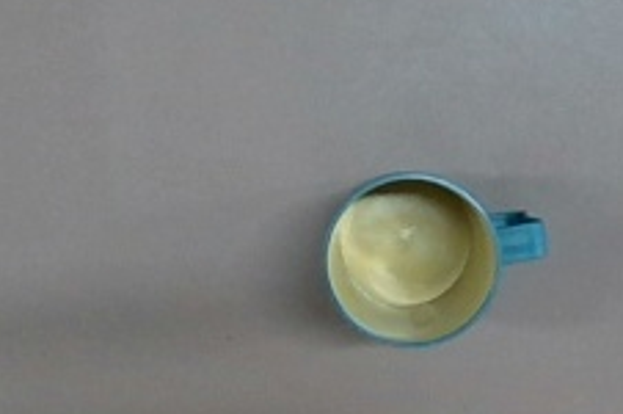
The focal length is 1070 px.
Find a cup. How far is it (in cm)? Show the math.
Location: (420, 255)
Opposite edges: (332, 225), (491, 294)
Apparent span = √((491 − 332)² + (294 − 225)²) = 173 px
Real span ≈ 9.6 cm
Distance from the camera = focal length × real span ÷ apparent span = 1070 × 9.6 ÷ 173 = 59.4 cm
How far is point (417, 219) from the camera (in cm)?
58.8
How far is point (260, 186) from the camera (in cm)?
58.8
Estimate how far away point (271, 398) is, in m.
0.603
